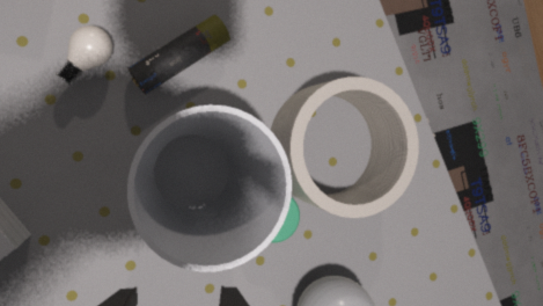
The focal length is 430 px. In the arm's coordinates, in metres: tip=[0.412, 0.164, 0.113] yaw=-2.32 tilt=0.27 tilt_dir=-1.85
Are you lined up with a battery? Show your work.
Battery: at (180, 53)
Spot straight below the gripper: (157, 206)
Gap right in the picture ≈ 0.017 m
Gap up in the picture ≈ 0.096 m
Picture right, in the arm's axes = (cos(yaw), sin(yaw)) = (cos(-2.32), sin(-2.32)) = (-0.681, -0.732)
Picture up, in the arm's axes = (-sin(yaw), cos(yaw)) = (0.732, -0.681)
Move = gap right · picture right + gap up · picture up = 0.017 · (-0.681, -0.732) + 0.096 · (0.732, -0.681) = (0.059, -0.078) m
New position = tip + move = (0.412, 0.164) + (0.059, -0.078) = (0.471, 0.086) m
Length of the move = √(0.059² + (-0.078)²) = 0.098 m
Lined up (within 0.02 m)? 0.098 ≥ 0.02, so no
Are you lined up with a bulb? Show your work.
Bulb: at (86, 51)
Spot straight below the gripper: (157, 206)
Gap right in the picture ≈ -0.041 m
Gap up in the picture ≈ 0.096 m
Picture right, in the arm's axes = (cos(yaw), sin(yaw)) = (cos(-2.32), sin(-2.32)) = (-0.681, -0.732)
Picture up, in the arm's axes = (-sin(yaw), cos(yaw)) = (0.732, -0.681)
Move = gap right · picture right + gap up · picture up = -0.041 · (-0.681, -0.732) + 0.096 · (0.732, -0.681) = (0.098, -0.035) m
New position = tip + move = (0.412, 0.164) + (0.098, -0.035) = (0.510, 0.129) m
Length of the move = √(0.098² + (-0.035)²) = 0.104 m
Lined up (within 0.02 m)? 0.104 ≥ 0.02, so no
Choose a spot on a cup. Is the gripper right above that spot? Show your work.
Cup: at (208, 188)
Spot straight below the gripper: (157, 206)
Gap right in the picture ≈ 0.038 m
Gap up in the picture ≈ 0.005 m
Picture right, in the arm's axes = (cos(yaw), sin(yaw)) = (cos(-2.32), sin(-2.32)) = (-0.681, -0.732)
Picture up, in the arm's axes = (-sin(yaw), cos(yaw)) = (0.732, -0.681)
Move = gap right · picture right + gap up · picture up = 0.038 · (-0.681, -0.732) + 0.005 · (0.732, -0.681) = (-0.022, -0.031) m
New position = tip + move = (0.412, 0.164) + (-0.022, -0.031) = (0.390, 0.133) m
Length of the move = √((-0.022)² + (-0.031)²) = 0.038 m
Lined up (within 0.02 m)? 0.038 ≥ 0.02, so no
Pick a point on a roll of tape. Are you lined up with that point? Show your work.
Roll of tape: at (384, 145)
Spot straight below the gripper: (157, 206)
Gap right in the picture ≈ 0.167 m
Gap up in the picture ≈ 0.033 m
Picture right, in the arm's axes = (cos(yaw), sin(yaw)) = (cos(-2.32), sin(-2.32)) = (-0.681, -0.732)
Picture up, in the arm's axes = (-sin(yaw), cos(yaw)) = (0.732, -0.681)
Move = gap right · picture right + gap up · picture up = 0.167 · (-0.681, -0.732) + 0.033 · (0.732, -0.681) = (-0.090, -0.145) m
New position = tip + move = (0.412, 0.164) + (-0.090, -0.145) = (0.322, 0.019) m
Length of the move = √((-0.090)² + (-0.145)²) = 0.171 m
Lined up (within 0.02 m)? 0.171 ≥ 0.02, so no
